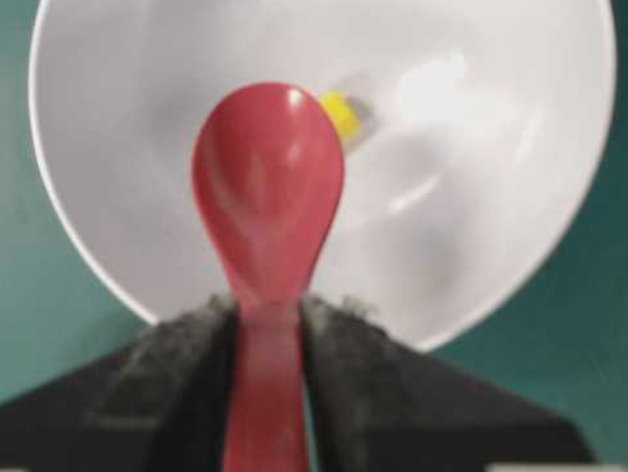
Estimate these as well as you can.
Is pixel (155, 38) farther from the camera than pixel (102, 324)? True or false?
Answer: False.
